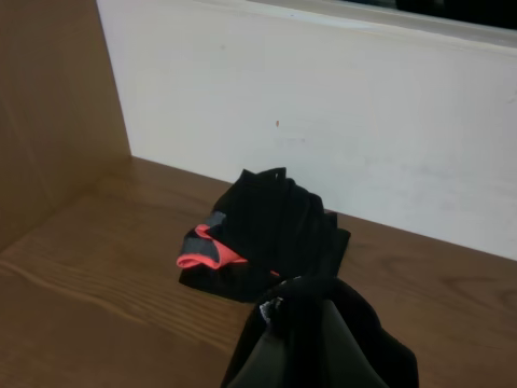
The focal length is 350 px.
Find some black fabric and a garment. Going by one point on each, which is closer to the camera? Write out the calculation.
Black fabric: at (290, 328), depth: about 7.7 cm
Garment: at (268, 240), depth: about 50.4 cm
Comparison: 7.7 < 50.4
Closer to the camera: black fabric
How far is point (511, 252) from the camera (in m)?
0.66
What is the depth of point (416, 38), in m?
0.51
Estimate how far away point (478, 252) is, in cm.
67.6
